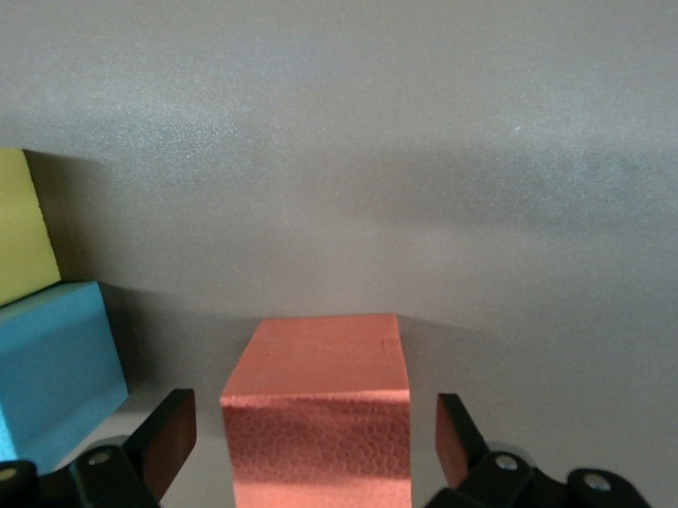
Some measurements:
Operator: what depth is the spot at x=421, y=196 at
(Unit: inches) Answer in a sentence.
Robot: The depth of the spot at x=421, y=196 is 6.7 in.
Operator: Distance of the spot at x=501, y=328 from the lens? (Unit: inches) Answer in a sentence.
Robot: The image puts the spot at x=501, y=328 at a depth of 7.1 in.
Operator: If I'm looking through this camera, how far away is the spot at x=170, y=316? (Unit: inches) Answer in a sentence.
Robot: From the look of it, the spot at x=170, y=316 is 7.4 in from the camera.
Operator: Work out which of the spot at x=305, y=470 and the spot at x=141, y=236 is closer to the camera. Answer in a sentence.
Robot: Weighing the spot at x=305, y=470 against the spot at x=141, y=236 for camera distance, the nearer is the spot at x=305, y=470.
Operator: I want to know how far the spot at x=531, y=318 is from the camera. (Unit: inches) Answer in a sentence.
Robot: The camera depth at the spot at x=531, y=318 is 7.0 in.
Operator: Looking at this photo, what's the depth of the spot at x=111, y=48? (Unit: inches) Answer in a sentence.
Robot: The camera's distance to the spot at x=111, y=48 comes out to 6.4 in.
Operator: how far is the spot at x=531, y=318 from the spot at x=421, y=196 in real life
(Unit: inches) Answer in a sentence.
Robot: Measured point to point, the spot at x=421, y=196 and the spot at x=531, y=318 are 2.9 in apart.
